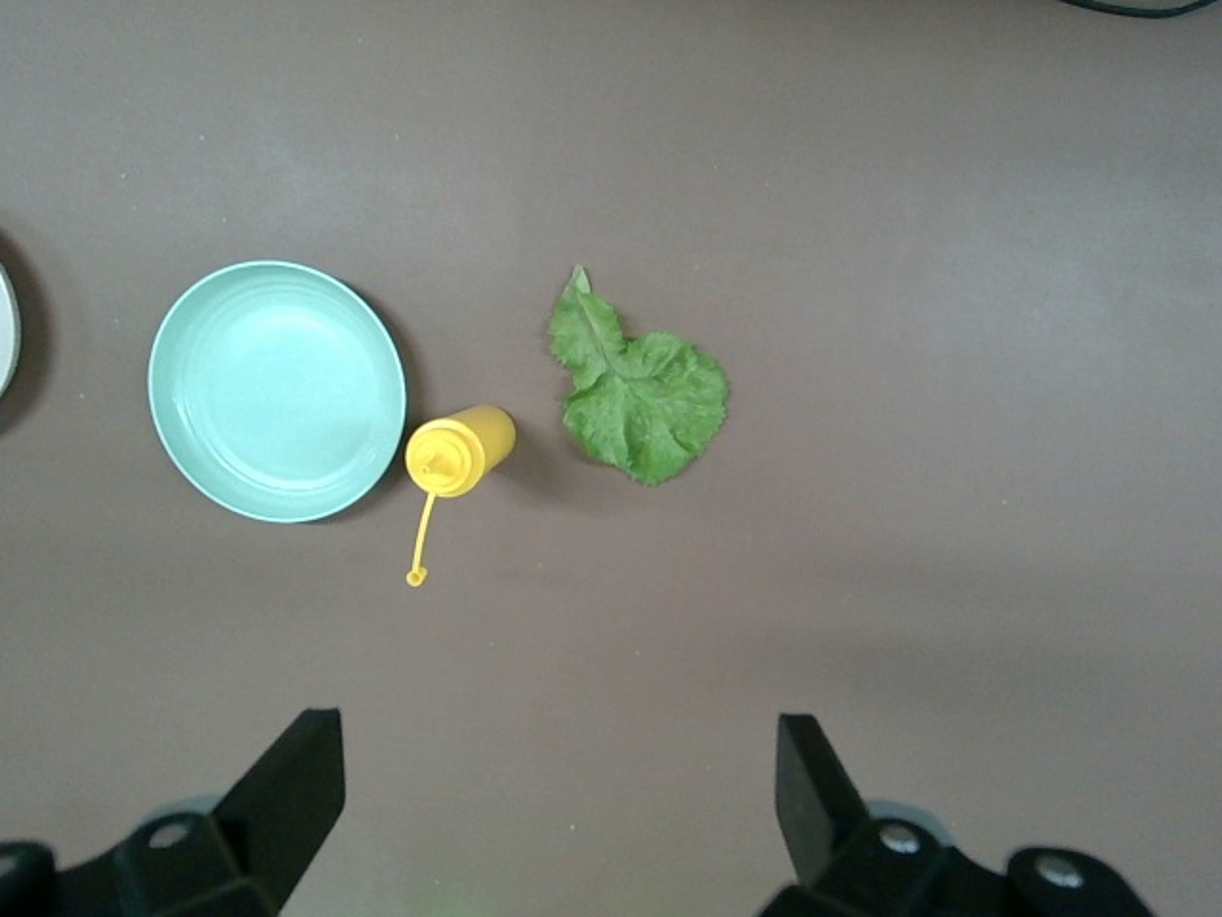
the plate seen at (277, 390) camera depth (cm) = 57.6
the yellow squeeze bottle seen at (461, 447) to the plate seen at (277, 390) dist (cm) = 23.1
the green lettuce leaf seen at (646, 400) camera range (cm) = 56.3
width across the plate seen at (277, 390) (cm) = 19.8
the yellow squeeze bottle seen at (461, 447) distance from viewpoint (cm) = 43.3
